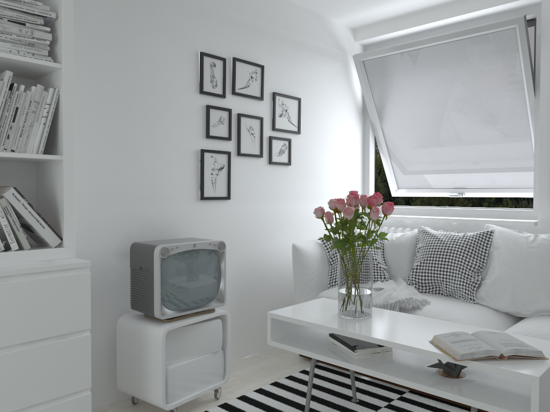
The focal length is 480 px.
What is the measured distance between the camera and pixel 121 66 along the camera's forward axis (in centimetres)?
248

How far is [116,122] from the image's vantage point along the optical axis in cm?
247

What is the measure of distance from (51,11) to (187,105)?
0.91 metres

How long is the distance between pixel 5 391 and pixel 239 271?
5.31 ft

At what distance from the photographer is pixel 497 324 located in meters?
2.55

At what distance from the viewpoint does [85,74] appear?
2.34 meters

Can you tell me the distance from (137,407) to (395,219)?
2.30 meters

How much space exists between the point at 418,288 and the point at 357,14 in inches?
83.8

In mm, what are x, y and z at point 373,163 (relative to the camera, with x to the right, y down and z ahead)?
(858, -369, 4170)

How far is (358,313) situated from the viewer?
2.20 meters

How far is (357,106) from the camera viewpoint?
410 centimetres

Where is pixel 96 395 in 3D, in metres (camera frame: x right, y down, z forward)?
(-0.91, 0.96, 2.42)

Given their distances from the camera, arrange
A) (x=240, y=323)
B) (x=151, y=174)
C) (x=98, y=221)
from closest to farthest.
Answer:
(x=98, y=221), (x=151, y=174), (x=240, y=323)

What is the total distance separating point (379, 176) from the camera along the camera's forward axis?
887 cm

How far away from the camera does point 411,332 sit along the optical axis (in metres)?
2.00

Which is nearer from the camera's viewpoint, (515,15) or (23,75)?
(23,75)

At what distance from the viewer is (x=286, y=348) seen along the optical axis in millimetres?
2261

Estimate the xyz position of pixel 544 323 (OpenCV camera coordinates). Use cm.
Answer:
(135, 59, 238)

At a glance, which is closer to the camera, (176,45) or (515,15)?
(176,45)

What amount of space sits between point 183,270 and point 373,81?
2.45 m

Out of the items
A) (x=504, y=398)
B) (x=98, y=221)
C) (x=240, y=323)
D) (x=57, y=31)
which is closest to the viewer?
(x=504, y=398)

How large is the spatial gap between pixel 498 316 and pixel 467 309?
172 mm
